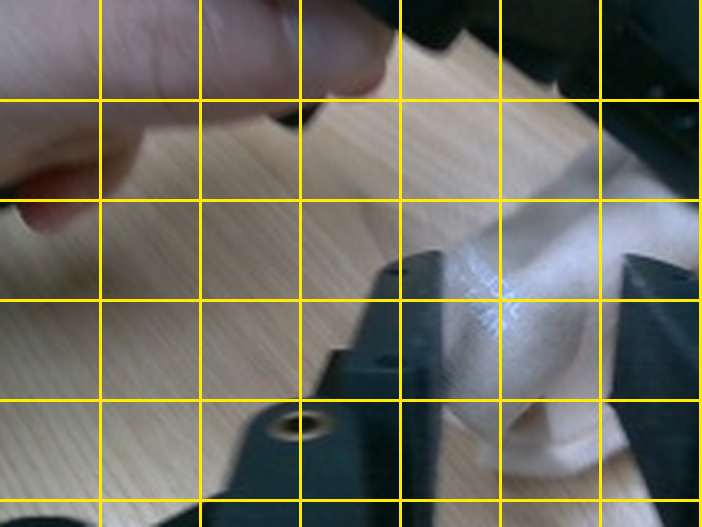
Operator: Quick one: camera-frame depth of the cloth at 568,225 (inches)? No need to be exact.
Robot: 4 in or so.
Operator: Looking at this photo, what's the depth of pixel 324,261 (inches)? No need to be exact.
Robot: I'd say 7 in.
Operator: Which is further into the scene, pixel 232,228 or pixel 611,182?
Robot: The more distant is pixel 232,228.
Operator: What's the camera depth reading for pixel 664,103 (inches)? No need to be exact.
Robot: 4 in or so.
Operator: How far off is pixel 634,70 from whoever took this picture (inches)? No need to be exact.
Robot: It's roughly 4 in from the lens.
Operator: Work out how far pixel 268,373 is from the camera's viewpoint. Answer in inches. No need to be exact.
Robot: 6 in from the camera.
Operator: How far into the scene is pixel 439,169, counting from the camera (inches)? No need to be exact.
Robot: The camera is 7 in from pixel 439,169.
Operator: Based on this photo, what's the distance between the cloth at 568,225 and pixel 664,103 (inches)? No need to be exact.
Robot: Looks like 1 in.
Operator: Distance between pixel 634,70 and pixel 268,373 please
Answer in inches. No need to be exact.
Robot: ~4 in
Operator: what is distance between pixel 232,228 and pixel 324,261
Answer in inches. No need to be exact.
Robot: About 1 in, straight-line.
